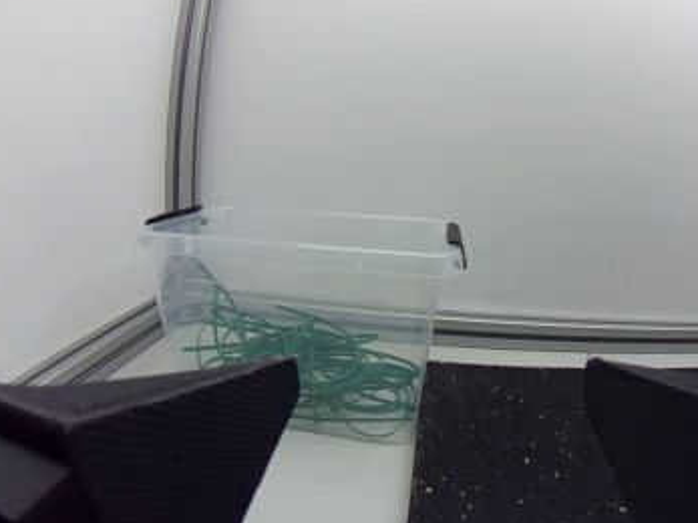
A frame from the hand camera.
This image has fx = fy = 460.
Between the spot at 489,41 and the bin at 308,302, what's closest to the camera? The closer one is the bin at 308,302.
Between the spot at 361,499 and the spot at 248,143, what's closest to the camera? The closer one is the spot at 361,499.
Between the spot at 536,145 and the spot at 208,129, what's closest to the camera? The closer one is the spot at 536,145.
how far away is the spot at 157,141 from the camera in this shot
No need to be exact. Depth: 0.60 meters.
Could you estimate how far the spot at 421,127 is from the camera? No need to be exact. Estimated at 0.58 meters.
